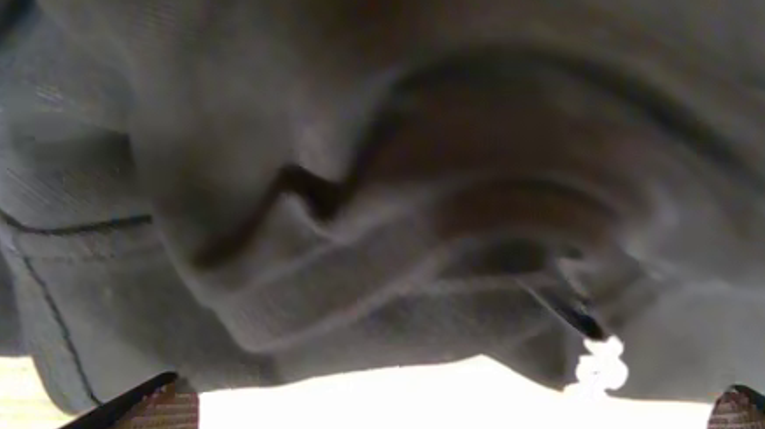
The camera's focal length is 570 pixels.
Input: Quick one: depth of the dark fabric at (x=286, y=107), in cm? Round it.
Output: 11
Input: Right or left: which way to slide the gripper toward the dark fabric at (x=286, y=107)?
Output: left
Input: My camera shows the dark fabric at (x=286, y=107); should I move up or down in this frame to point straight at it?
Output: up
